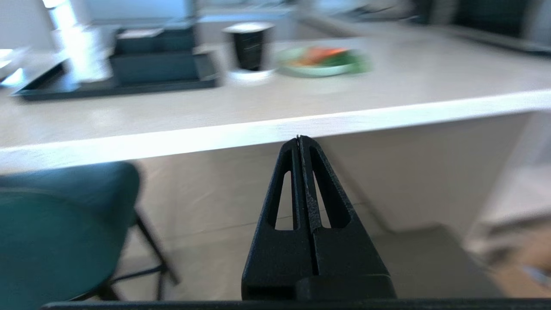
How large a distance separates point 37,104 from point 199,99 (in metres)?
0.273

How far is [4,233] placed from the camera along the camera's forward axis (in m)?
0.353

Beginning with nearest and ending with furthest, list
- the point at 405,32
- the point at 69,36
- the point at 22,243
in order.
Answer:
the point at 22,243
the point at 69,36
the point at 405,32

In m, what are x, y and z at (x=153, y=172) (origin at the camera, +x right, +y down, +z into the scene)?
(-0.800, 0.104, 1.761)

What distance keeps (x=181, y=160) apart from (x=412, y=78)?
5.201ft

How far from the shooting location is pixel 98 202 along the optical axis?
60.8 centimetres

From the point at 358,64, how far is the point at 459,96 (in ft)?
0.675

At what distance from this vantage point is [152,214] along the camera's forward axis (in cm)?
145.5

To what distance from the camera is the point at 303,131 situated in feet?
1.512

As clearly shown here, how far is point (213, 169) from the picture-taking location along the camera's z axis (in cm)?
179.7

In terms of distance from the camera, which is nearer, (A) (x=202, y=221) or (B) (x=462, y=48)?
(B) (x=462, y=48)

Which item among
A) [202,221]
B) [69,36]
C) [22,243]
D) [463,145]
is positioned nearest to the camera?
[22,243]

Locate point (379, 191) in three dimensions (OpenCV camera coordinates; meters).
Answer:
(0.477, 0.167, 1.300)

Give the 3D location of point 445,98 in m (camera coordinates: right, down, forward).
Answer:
(0.314, -0.107, 0.518)

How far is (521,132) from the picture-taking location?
66.0 centimetres

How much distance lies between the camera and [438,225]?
2.064 ft

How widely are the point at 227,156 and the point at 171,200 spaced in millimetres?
510

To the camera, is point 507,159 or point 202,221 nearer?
point 507,159

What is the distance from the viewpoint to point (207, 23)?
1.952 metres

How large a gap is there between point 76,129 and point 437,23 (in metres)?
1.479

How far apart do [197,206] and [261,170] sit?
47.4 cm

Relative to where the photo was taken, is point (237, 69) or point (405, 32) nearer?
point (237, 69)

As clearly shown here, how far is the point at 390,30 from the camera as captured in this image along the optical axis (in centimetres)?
118.1
